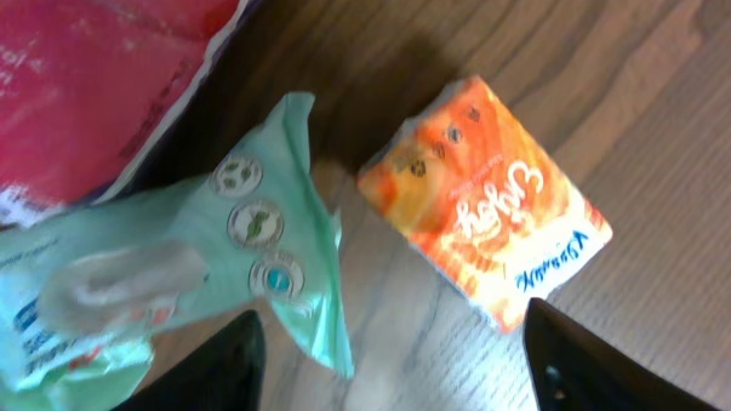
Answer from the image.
Estimate the sideways and vertical offset of the green packet located at (154, 260) from the gripper's line of sight. Use m. Answer: 0.061 m left and 0.012 m up
how much do we shift the wrist sideways to center the fingers on the orange packet located at (464, 183)
Use m. Answer: 0.024 m right
As viewed from the wrist camera, by how much is the orange packet located at (464, 183) above or below the gripper's line, in m? Answer: 0.025 m up
